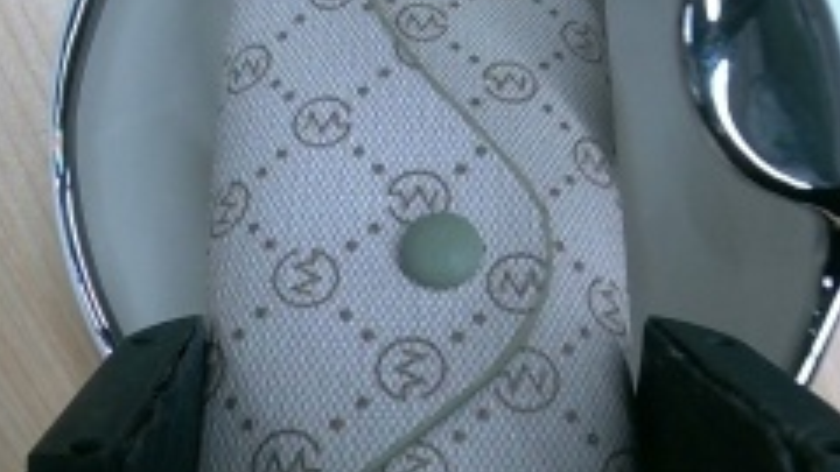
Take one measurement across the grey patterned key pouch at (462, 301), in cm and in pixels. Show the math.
Actual size ≈ 5.0 cm
Edges: (210, 284), (629, 313)
Size in the image = √((629 − 210)² + (313 − 284)²) = 420 px
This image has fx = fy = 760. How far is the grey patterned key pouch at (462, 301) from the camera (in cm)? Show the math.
Depth = focal length × actual size / size in the image = 760 × 5.0 / 420 = 9.0 cm
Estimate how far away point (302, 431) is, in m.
0.085
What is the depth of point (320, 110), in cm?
9.3
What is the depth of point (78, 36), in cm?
10.9
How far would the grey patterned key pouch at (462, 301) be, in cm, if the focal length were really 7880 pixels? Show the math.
Depth = focal length × actual size / size in the image = 7880 × 5.0 / 420 = 93.8 cm
